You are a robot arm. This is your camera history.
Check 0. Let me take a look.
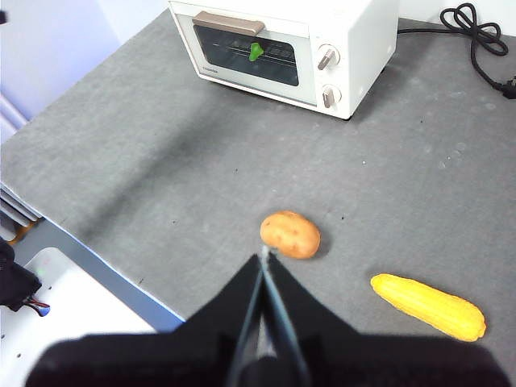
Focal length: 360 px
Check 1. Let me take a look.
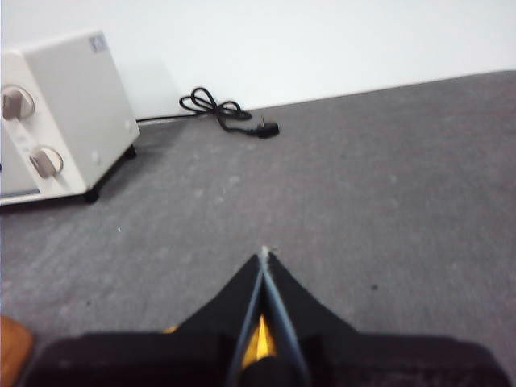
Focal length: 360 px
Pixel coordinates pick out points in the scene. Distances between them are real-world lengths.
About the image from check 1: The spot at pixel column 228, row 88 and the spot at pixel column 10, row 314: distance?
54.4 centimetres

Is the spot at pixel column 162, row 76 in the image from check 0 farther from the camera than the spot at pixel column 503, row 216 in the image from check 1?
yes

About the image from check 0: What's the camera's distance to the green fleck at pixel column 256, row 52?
63.3 centimetres

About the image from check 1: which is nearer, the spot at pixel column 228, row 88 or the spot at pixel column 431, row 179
the spot at pixel column 431, row 179

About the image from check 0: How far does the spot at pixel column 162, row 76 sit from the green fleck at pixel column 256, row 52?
32.6 centimetres

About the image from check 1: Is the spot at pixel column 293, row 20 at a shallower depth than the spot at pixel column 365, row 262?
no

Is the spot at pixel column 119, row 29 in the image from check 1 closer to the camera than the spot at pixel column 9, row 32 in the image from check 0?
yes

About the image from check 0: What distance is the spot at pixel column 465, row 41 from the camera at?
73.4 centimetres

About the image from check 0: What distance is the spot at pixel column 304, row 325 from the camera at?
8.3 centimetres

